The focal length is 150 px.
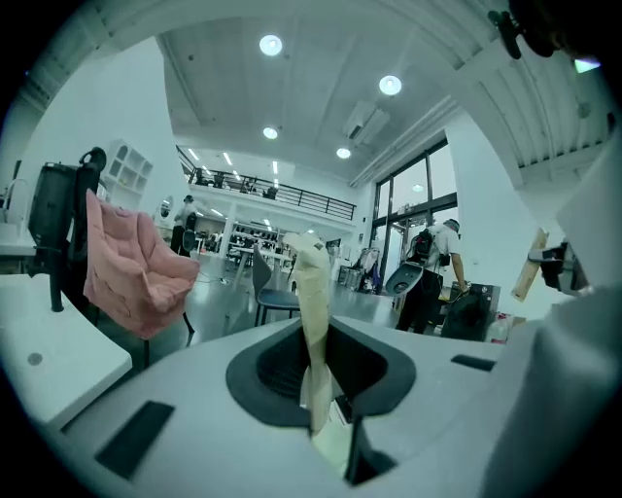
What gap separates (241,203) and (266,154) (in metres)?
2.76

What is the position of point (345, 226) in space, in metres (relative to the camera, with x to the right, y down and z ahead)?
(1.427, -0.890, 6.297)

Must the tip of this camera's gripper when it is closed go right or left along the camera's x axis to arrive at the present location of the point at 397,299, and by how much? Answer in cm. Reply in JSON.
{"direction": "right", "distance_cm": 170.3}

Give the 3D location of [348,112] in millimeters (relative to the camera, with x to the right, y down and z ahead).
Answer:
(1177, -4463, 3785)

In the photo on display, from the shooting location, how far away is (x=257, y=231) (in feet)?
19.71

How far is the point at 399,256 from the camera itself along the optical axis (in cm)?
428.0

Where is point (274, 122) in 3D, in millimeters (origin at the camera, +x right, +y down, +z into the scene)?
(-1476, -4787, 4535)

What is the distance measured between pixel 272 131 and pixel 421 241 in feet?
17.91

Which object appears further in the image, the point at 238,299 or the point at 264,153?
the point at 264,153

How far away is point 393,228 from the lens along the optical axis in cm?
453.9

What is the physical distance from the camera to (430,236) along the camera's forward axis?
134.0 cm

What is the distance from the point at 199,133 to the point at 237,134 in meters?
2.02

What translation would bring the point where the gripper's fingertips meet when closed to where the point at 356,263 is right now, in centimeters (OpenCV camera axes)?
(161.9, 57.7, 525.6)

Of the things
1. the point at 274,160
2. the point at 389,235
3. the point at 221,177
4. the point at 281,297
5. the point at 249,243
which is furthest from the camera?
the point at 274,160

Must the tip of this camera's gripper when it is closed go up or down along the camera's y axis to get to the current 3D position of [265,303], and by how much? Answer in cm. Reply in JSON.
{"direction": "down", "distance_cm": 34.4}

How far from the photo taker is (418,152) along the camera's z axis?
11.071 feet

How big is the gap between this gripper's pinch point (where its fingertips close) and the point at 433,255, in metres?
1.73

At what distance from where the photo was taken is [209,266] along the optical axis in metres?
3.38

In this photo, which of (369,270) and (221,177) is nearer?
(369,270)

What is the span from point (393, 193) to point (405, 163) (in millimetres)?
1112

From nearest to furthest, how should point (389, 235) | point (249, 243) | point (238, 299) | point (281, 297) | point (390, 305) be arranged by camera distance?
point (281, 297), point (238, 299), point (390, 305), point (249, 243), point (389, 235)

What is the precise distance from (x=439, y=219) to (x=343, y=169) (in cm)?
489.6

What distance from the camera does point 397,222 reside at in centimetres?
429.7

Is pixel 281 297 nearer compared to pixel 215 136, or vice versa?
pixel 281 297

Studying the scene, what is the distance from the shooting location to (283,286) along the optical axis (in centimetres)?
324.3

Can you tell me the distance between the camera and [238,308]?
62.58 inches

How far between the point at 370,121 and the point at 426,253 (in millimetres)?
4357
